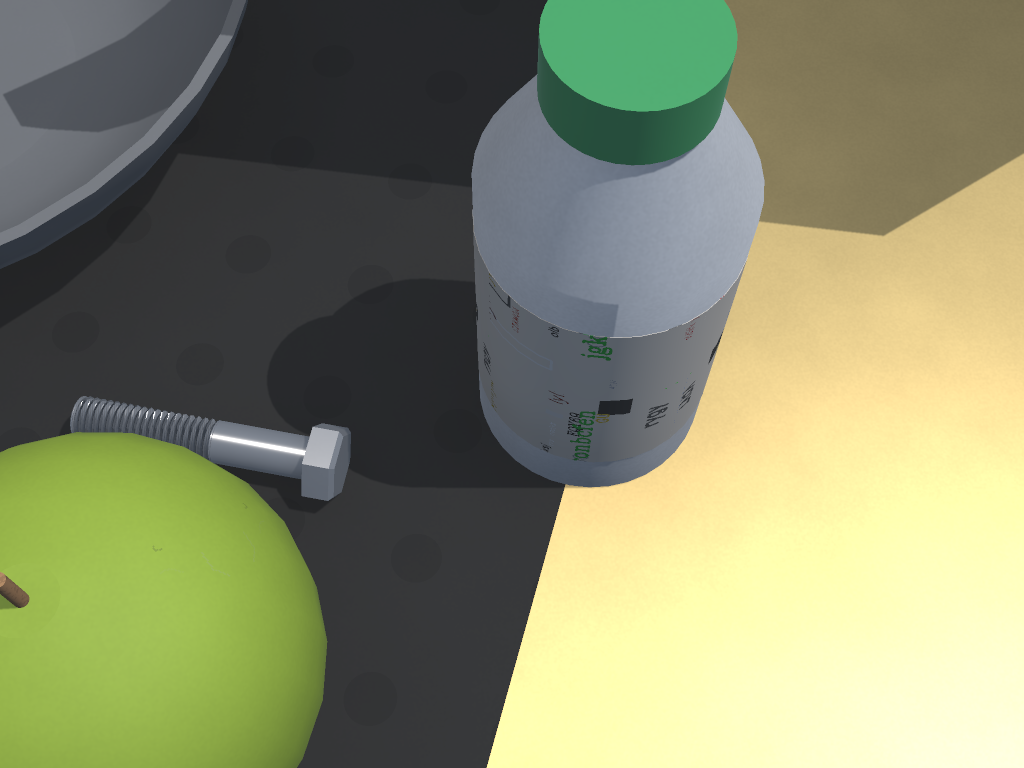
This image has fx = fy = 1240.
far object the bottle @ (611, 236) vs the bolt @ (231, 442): The bolt.
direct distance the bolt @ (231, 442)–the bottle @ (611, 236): 0.113 m.
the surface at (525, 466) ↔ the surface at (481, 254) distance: 0.073 m.
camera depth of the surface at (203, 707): 0.196 m.
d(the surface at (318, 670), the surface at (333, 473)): 0.057 m.
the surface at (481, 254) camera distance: 0.227 m.
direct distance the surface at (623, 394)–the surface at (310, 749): 0.099 m.
